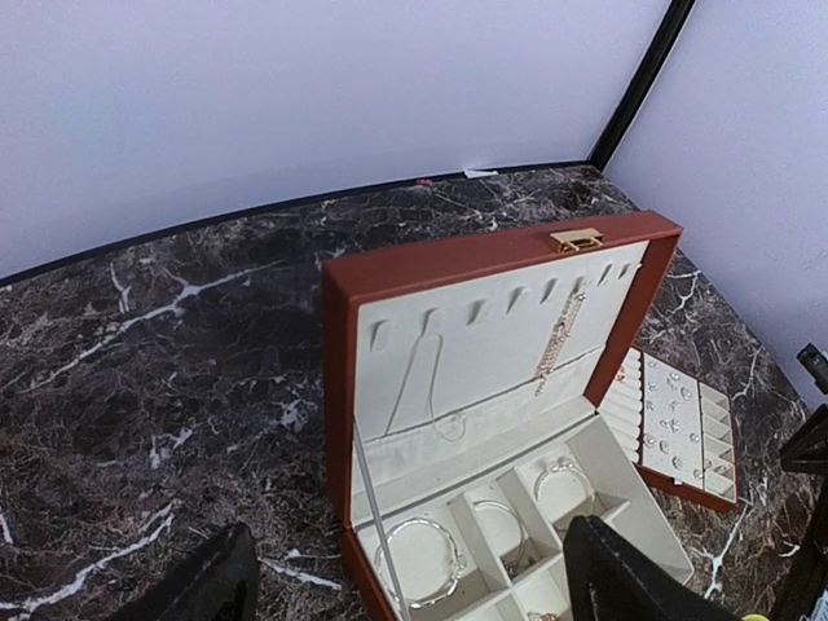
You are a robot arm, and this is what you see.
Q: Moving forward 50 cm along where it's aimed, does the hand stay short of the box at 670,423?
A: no
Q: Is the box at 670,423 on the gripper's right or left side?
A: right
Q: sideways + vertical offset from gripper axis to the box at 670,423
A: right: 27.9 cm, down: 18.3 cm
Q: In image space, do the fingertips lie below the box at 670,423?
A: yes
